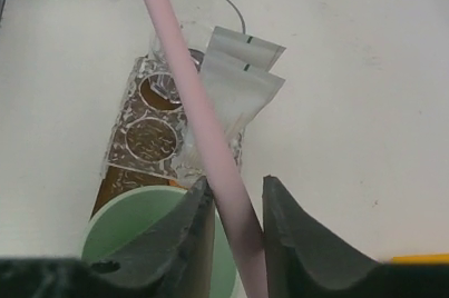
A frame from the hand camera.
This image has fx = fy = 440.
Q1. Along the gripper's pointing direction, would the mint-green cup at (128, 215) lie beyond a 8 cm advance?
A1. No

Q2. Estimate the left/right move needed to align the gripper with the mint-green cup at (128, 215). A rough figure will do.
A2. 7 cm left.

